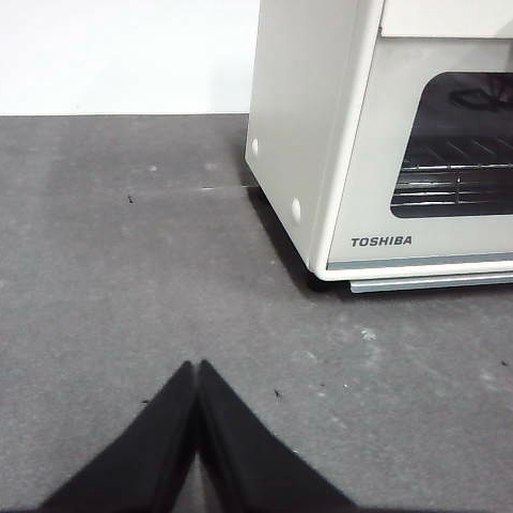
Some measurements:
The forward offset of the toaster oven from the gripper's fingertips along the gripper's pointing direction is 17 centimetres.
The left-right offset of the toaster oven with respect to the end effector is 11 centimetres to the right.
